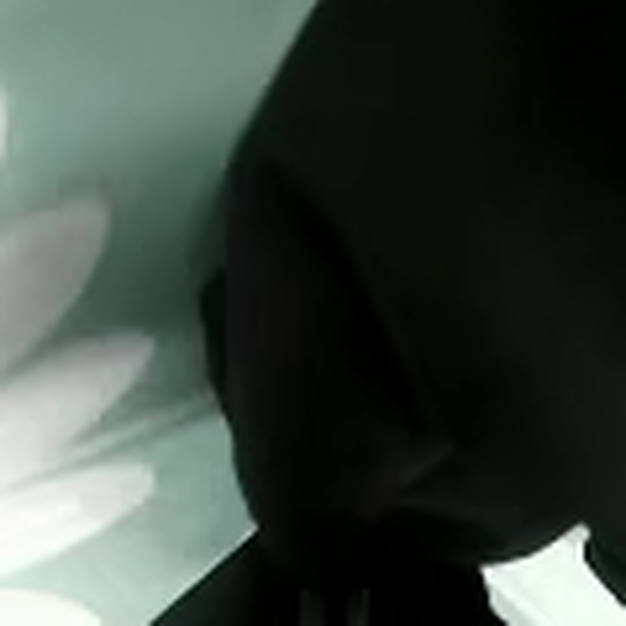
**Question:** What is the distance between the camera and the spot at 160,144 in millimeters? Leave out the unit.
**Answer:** 144

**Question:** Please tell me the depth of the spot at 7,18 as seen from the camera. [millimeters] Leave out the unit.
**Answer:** 127

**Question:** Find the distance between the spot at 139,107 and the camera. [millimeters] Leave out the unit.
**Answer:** 141

